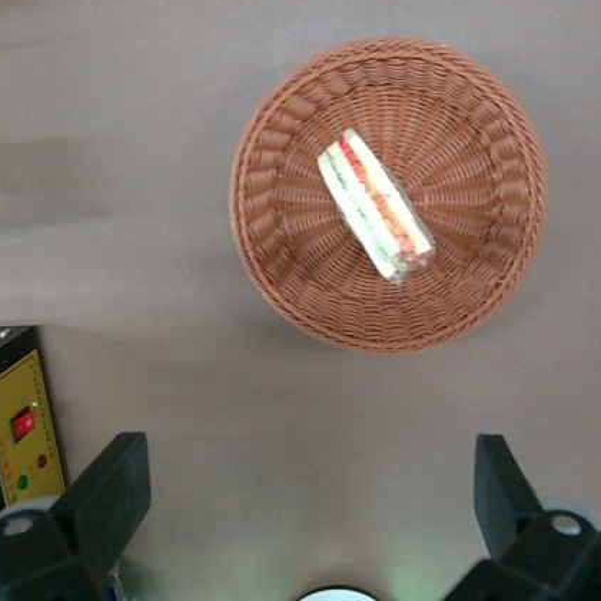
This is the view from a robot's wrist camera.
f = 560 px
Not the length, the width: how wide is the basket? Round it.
Edge to edge, the basket spans 11 inches.
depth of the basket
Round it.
The basket has a depth from the camera of 21 inches.
